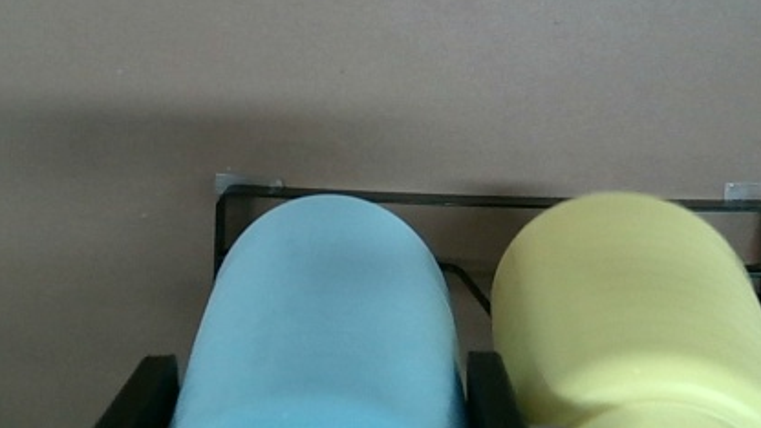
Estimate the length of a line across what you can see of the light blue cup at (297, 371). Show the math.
Physical span ~ 5.3 cm
Endpoints: (187, 371), (458, 371)
Apparent span = 458 - 187 = 271 px
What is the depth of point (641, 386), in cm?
15.3
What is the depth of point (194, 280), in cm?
29.2
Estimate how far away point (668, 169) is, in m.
0.293
